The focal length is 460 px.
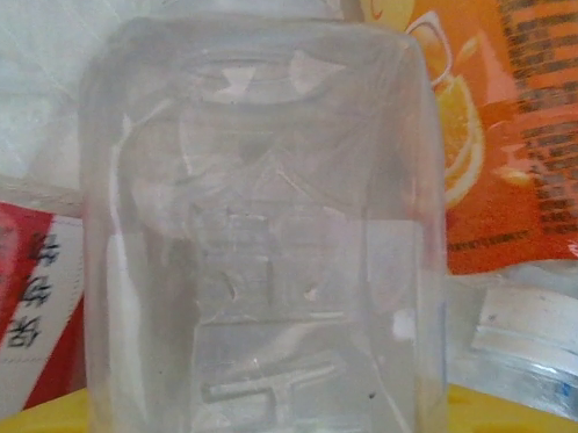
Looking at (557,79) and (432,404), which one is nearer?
(432,404)

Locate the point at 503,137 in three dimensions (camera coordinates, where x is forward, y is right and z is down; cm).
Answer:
(10.4, 4.8, -1.8)

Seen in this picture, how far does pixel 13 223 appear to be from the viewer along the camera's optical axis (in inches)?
3.55

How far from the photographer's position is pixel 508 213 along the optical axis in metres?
0.104

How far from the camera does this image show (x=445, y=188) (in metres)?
0.111

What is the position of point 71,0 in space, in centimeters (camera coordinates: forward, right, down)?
(15.7, -7.6, -7.5)

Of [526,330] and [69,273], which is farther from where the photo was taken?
[526,330]

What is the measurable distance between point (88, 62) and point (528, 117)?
137mm

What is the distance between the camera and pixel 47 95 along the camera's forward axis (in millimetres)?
155

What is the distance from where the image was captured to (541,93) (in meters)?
0.102

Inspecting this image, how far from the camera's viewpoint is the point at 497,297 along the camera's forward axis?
149 mm

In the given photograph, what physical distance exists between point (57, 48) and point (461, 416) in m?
0.164

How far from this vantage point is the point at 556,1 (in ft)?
0.341

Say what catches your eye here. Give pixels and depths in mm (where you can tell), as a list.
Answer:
- orange-label bottle [486, 99]: 105 mm
- clear unlabelled bottle [260, 238]

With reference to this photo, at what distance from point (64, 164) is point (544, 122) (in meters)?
0.144

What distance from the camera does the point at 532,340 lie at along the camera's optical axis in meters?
0.131

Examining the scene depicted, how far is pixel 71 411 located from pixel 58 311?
3.0 centimetres

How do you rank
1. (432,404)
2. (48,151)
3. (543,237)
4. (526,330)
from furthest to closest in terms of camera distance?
(48,151) → (526,330) → (543,237) → (432,404)
